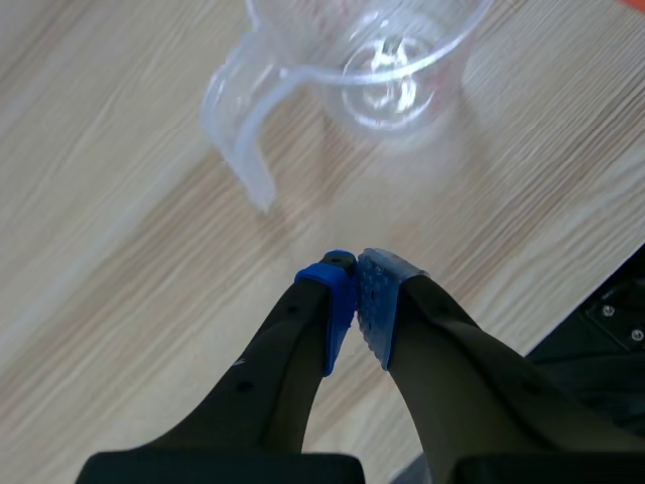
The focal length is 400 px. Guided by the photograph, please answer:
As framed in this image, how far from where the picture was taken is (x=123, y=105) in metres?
0.263

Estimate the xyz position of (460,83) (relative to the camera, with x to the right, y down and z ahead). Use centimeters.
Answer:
(7.1, -8.8, 20.9)

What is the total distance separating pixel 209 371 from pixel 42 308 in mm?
127

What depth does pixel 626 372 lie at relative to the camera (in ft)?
1.191

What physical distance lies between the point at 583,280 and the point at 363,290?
13.1cm

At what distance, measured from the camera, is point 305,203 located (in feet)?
0.725

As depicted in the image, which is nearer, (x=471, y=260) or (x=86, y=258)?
(x=471, y=260)

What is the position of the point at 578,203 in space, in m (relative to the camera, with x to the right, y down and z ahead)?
(0.120, -0.022, 0.187)

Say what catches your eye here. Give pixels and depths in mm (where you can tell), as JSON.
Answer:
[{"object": "tabletop", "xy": [122, 304], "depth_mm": 240}, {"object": "empty beaker", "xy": [393, 61]}]

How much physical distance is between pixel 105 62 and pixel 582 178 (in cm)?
30.4

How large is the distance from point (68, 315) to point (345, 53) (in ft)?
0.768

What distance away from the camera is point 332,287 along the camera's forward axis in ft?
0.326

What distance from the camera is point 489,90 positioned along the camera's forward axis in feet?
0.672

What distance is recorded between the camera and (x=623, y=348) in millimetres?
361

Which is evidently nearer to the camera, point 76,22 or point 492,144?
point 492,144

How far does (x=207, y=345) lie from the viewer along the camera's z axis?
22.3 cm

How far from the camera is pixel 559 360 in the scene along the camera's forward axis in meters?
0.377

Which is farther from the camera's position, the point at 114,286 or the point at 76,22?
the point at 76,22
